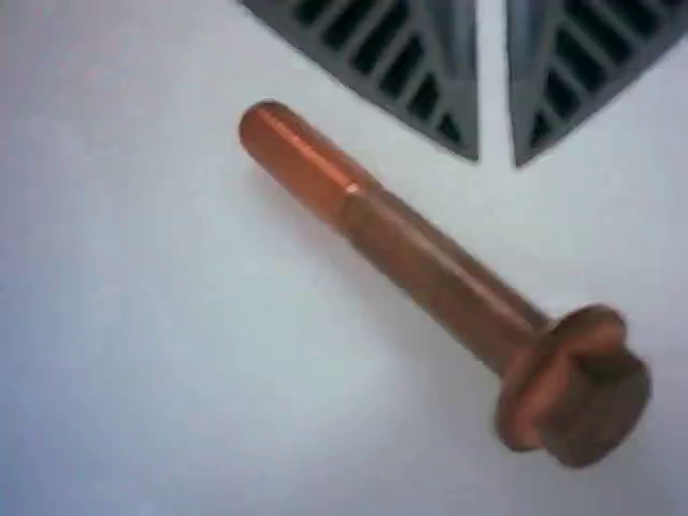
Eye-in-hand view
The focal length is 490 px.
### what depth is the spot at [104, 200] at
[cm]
approx. 14.4cm

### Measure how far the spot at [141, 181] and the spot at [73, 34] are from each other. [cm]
approx. 4.1cm

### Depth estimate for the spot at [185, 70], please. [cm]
approx. 13.3cm

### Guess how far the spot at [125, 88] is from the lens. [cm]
approx. 13.3cm

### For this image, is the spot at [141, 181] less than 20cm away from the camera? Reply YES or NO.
YES

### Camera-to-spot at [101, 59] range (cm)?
approx. 13.0cm

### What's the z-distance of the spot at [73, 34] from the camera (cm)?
approx. 12.7cm

